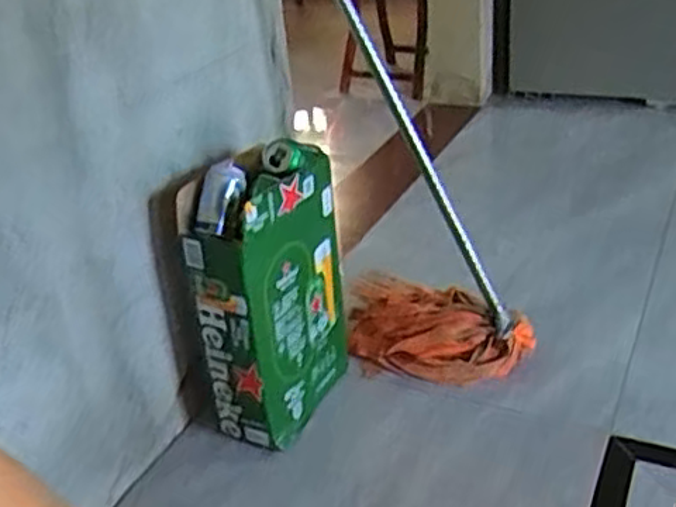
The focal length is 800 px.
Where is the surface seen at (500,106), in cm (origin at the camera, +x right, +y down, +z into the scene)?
(55.9, -50.6, 273.7)

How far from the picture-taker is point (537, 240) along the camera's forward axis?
198.8cm

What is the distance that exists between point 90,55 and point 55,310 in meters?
0.355

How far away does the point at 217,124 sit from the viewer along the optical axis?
1366 millimetres

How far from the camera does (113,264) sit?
1227mm

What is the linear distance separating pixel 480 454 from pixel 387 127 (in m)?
1.665

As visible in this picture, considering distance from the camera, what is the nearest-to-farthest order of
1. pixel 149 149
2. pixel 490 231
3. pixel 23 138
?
1. pixel 23 138
2. pixel 149 149
3. pixel 490 231

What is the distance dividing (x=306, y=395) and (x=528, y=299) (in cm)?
62.4

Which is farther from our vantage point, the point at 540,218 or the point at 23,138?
the point at 540,218

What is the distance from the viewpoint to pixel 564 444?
1.350m

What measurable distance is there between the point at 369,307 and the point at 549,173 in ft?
2.682

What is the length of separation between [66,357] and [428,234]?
0.962m

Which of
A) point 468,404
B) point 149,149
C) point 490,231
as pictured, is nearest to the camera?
point 149,149

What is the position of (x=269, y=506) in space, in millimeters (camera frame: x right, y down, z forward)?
(-108, 400, 1269)

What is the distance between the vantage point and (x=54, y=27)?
1.038m

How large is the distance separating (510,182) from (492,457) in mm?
1097

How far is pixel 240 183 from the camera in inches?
48.74

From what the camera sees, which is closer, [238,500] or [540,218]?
[238,500]

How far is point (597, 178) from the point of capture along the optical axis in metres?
2.166

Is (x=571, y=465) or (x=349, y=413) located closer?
(x=571, y=465)

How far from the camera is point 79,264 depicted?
1.159 m

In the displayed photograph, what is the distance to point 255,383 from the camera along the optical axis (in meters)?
1.320

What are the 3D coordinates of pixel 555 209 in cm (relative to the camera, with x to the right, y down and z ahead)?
(57.0, -11.6, 208.1)
